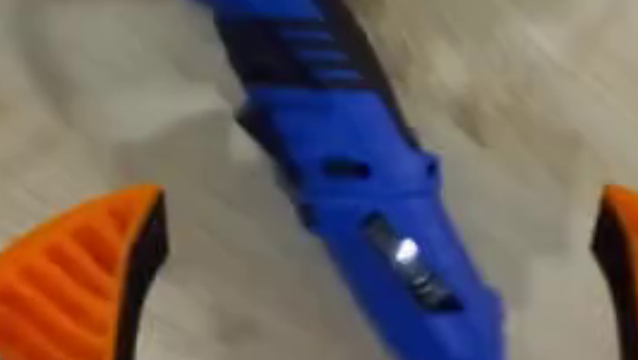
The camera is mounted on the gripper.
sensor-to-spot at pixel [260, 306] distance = 36 centimetres
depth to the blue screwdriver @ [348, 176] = 31 centimetres
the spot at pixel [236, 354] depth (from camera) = 36 centimetres
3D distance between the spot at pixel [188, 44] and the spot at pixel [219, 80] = 2 centimetres
